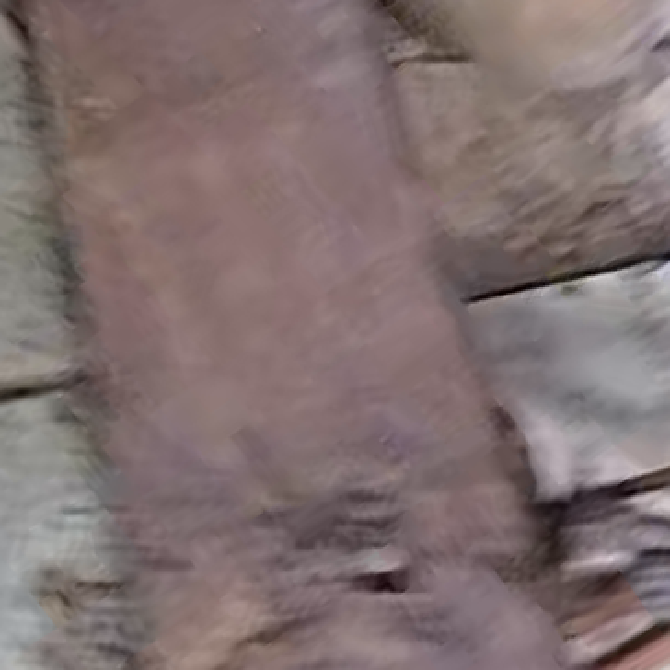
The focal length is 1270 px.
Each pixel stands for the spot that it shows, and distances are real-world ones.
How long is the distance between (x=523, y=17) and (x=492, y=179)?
0.213ft

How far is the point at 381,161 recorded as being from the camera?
284 millimetres

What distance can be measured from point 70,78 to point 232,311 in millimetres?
78

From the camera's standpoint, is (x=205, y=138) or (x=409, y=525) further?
(x=205, y=138)

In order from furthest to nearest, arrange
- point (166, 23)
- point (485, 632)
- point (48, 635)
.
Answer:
point (48, 635) → point (166, 23) → point (485, 632)

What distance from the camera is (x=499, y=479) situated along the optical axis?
0.813 ft

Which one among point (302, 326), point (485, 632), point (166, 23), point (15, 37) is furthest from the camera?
point (15, 37)

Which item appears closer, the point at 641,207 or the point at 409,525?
the point at 409,525

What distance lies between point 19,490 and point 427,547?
0.189 metres

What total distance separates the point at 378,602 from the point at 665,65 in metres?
0.257

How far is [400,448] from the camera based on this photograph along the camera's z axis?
257mm

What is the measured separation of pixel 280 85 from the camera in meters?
0.296

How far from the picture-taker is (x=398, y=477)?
10.01 inches

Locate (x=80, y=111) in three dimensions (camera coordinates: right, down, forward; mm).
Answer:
(-60, -53, 306)

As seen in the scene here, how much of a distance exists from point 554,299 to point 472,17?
9.1 centimetres

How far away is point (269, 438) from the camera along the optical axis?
10.44 inches

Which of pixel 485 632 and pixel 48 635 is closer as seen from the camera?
pixel 485 632

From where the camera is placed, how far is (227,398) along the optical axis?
0.890 ft

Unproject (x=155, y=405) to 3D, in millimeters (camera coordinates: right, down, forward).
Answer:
(-38, 15, 276)

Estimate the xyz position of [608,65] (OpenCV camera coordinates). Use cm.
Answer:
(8.9, -8.8, 41.1)

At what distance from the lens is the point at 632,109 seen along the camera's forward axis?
0.429 metres

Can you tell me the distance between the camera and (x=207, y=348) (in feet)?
0.912

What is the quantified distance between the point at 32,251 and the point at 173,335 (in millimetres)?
162
